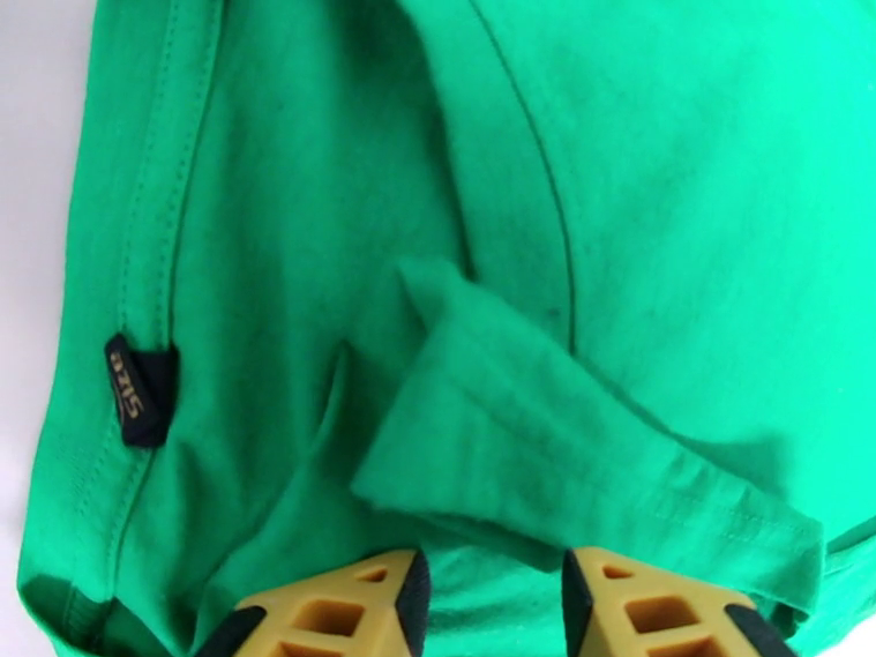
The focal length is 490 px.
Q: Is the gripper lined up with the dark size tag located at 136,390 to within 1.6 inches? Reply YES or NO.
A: NO
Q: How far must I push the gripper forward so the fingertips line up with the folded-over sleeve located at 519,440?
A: Approximately 2.2 centimetres.
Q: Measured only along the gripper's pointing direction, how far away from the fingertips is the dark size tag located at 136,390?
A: It's 0.7 centimetres.
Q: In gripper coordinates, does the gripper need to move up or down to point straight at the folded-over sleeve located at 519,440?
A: It's up.
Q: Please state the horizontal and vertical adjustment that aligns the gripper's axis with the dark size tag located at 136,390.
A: Move the gripper 6.9 centimetres to the left and 4.1 centimetres up.
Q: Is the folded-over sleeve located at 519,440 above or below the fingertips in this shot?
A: The folded-over sleeve located at 519,440 appears above the fingertips in the shot.
